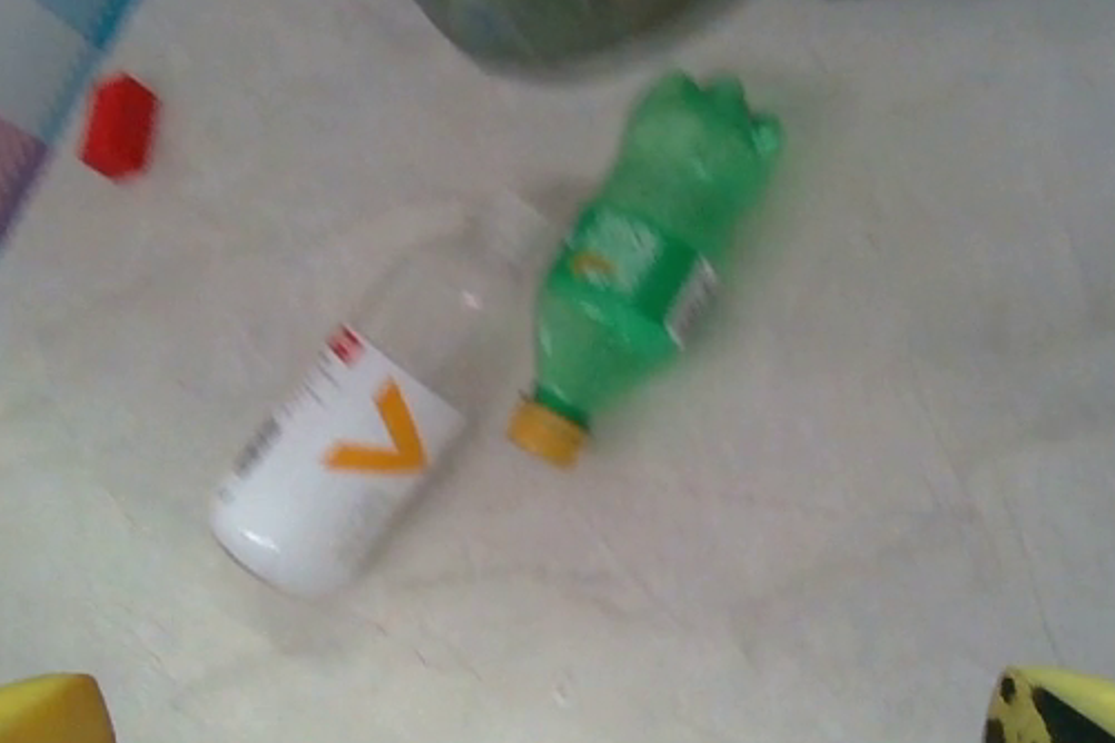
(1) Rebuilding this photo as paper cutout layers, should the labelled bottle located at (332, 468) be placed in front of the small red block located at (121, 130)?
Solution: Yes.
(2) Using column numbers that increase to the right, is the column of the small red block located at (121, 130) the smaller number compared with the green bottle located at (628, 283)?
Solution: Yes.
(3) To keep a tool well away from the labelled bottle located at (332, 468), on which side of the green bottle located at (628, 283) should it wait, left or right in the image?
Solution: Right.
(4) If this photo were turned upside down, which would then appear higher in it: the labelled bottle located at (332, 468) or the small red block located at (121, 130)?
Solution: The labelled bottle.
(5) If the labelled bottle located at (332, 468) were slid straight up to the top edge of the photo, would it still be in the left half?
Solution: Yes.
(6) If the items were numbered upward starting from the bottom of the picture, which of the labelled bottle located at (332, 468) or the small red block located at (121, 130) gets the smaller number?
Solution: The labelled bottle.
